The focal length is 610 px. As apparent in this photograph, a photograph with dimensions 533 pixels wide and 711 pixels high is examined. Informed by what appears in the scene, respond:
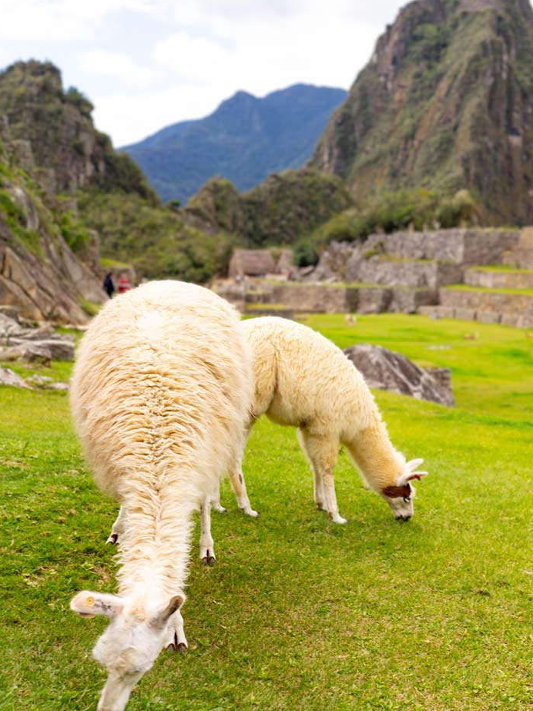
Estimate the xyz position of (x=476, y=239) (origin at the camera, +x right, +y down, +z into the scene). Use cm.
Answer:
(1760, -975, 5149)

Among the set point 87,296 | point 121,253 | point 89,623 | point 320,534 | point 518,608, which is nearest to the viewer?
point 89,623

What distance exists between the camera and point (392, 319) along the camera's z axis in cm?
3780

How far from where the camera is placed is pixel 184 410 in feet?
13.1

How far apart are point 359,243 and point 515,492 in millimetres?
65730

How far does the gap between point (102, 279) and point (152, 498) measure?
31240mm

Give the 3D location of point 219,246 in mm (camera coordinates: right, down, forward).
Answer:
(-5899, -13535, 76874)

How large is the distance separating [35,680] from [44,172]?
40.5 m

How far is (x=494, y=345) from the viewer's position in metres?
24.1

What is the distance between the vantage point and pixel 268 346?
614 cm

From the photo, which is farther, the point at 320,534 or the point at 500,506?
the point at 500,506

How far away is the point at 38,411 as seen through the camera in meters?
9.00

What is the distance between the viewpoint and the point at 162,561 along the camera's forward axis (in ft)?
10.4

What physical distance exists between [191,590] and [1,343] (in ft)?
32.2

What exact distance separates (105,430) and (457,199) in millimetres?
69129

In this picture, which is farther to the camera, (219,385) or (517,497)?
(517,497)

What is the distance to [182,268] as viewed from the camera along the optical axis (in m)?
64.5

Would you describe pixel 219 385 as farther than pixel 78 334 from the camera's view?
No

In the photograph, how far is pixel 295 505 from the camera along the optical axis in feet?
21.9

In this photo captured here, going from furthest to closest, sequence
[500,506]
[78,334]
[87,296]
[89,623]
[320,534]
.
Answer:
[87,296]
[78,334]
[500,506]
[320,534]
[89,623]

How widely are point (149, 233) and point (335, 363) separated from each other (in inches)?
2778

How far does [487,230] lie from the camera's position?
52.7m

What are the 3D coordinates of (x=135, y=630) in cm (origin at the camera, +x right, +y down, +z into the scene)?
(-61, 128, 286)
